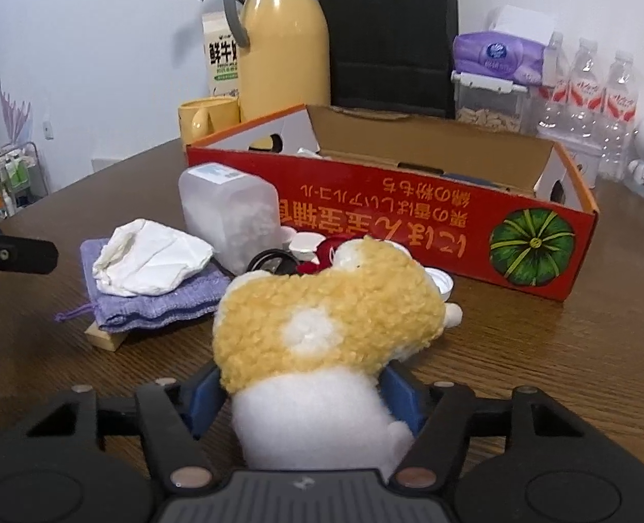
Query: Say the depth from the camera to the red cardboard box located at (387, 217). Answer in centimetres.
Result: 26.5
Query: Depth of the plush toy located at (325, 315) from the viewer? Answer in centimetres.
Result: 12.1
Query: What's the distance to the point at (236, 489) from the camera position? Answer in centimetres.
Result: 5.1
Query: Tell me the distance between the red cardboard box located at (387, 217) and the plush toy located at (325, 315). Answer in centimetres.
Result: 15.8
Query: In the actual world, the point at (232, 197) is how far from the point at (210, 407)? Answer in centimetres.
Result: 16.0
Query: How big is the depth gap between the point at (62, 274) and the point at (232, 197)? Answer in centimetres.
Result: 3.6
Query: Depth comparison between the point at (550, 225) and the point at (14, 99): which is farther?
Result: point at (14, 99)
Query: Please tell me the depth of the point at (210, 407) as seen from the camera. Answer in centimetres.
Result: 10.4
